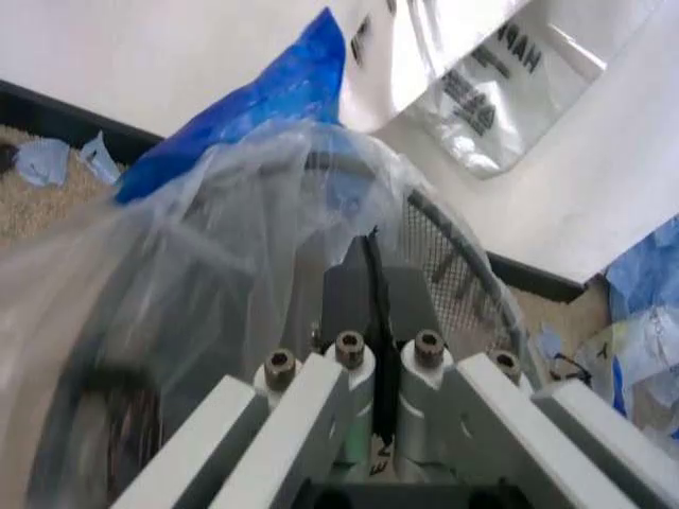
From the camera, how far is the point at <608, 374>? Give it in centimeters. 65.0 cm
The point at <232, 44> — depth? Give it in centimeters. 37.8 cm
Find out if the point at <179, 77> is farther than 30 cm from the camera yes
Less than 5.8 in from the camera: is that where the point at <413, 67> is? no
